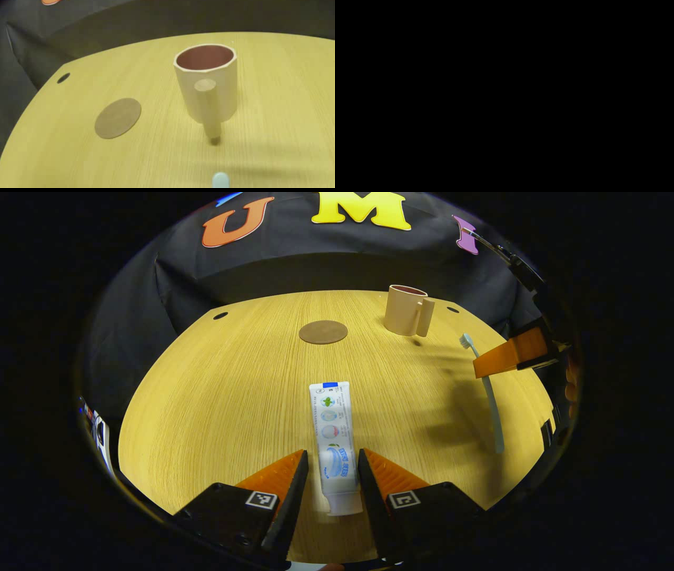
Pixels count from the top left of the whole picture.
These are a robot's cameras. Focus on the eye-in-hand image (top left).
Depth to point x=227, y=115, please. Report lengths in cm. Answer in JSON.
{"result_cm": 25.9}

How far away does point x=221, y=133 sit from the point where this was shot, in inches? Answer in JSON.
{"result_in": 9.1}

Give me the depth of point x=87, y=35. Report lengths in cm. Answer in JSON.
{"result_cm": 64.5}

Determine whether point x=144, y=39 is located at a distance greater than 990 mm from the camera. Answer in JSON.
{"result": false}

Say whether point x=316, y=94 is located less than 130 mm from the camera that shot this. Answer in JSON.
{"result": false}

